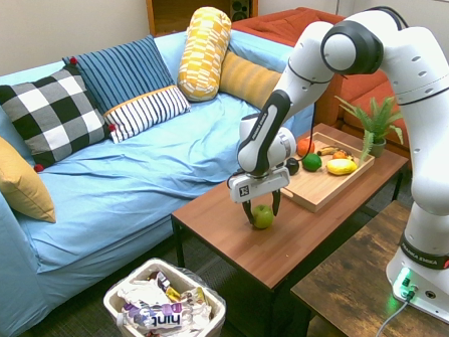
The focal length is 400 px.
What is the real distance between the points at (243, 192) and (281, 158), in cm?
19.1
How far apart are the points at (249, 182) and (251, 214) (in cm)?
11.4
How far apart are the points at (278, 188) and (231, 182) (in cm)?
16.3
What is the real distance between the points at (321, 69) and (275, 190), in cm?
47.8
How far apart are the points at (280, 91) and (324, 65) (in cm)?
11.7
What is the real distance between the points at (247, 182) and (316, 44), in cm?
48.0
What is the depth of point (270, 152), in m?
1.031
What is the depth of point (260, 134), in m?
0.996
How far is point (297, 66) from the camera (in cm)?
91.0
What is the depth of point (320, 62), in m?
0.881
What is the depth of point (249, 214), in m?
1.247
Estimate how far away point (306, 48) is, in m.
0.880
